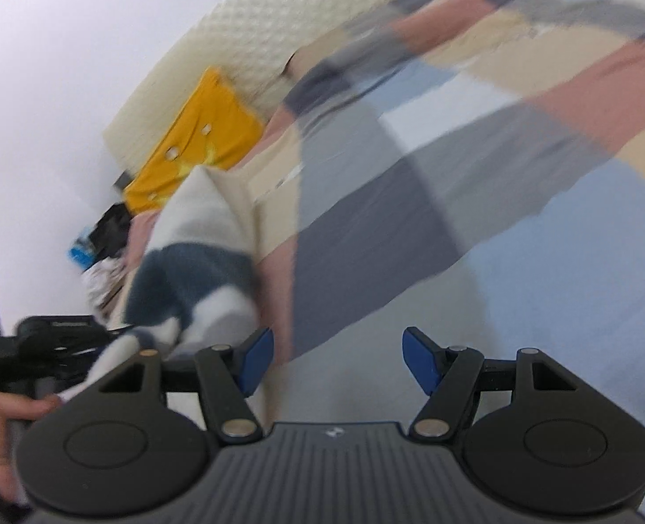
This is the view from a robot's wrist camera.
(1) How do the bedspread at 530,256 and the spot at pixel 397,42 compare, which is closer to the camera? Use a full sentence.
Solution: Comparing the bedspread at 530,256 and the spot at pixel 397,42, the smaller distance from the camera belongs to the bedspread at 530,256.
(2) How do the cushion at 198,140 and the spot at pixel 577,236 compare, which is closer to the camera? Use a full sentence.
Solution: Comparing the cushion at 198,140 and the spot at pixel 577,236, the smaller distance from the camera belongs to the spot at pixel 577,236.
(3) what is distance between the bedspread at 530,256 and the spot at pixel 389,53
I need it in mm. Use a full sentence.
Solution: The actual distance between the bedspread at 530,256 and the spot at pixel 389,53 is close to 656 millimetres.
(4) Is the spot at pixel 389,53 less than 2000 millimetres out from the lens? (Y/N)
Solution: Y
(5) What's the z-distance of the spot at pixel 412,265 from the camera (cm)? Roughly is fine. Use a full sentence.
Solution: The distance between the lens and the spot at pixel 412,265 is 25 centimetres.
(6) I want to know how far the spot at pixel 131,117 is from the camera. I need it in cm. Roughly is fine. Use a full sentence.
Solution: The distance from the camera to the spot at pixel 131,117 is 107 centimetres.
